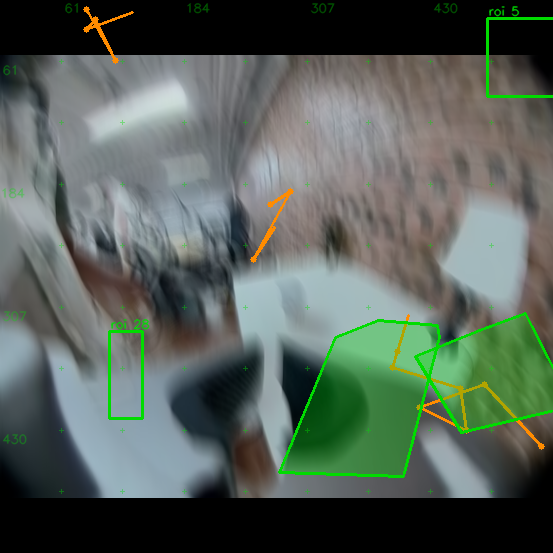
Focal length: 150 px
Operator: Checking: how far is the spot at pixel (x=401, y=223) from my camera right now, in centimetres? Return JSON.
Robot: {"value_cm": 42.8}
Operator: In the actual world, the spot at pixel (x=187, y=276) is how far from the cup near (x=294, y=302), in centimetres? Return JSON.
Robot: {"value_cm": 28.4}
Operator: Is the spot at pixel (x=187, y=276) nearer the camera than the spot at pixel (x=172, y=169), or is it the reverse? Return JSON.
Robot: {"value": "spot at pixel (x=187, y=276)"}
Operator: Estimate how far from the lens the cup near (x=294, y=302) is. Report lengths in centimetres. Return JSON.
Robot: {"value_cm": 39.3}
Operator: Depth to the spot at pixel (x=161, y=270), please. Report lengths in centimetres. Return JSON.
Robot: {"value_cm": 24.8}
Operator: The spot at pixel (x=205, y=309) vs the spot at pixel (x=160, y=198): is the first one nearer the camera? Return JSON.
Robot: {"value": true}
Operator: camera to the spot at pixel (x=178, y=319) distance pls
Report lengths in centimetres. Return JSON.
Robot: {"value_cm": 153.2}
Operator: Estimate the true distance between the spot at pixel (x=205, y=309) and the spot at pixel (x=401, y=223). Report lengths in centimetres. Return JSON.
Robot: {"value_cm": 194.0}
